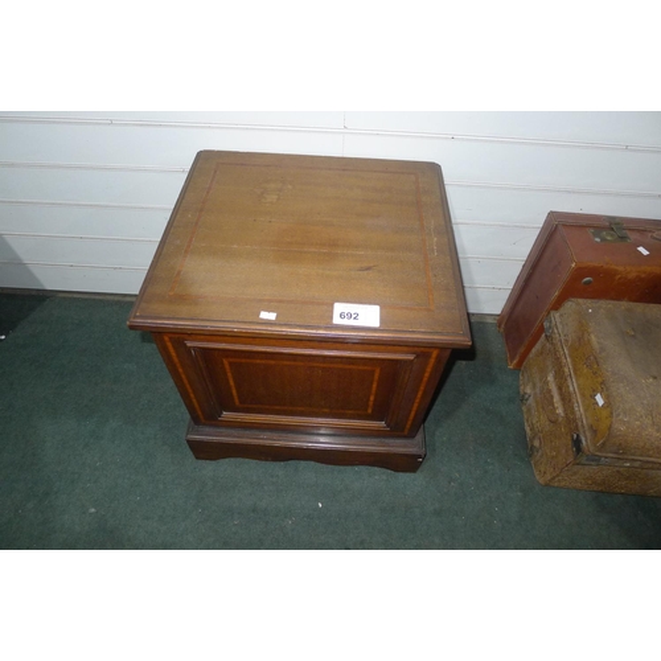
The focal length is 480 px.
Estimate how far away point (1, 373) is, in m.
1.089
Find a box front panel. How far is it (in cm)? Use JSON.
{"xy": [302, 385], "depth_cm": 76.8}
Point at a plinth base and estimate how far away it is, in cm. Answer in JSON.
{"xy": [308, 448], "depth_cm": 87.8}
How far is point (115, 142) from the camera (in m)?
0.933
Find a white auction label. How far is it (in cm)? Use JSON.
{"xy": [356, 315], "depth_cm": 64.6}
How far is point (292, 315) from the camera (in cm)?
64.4
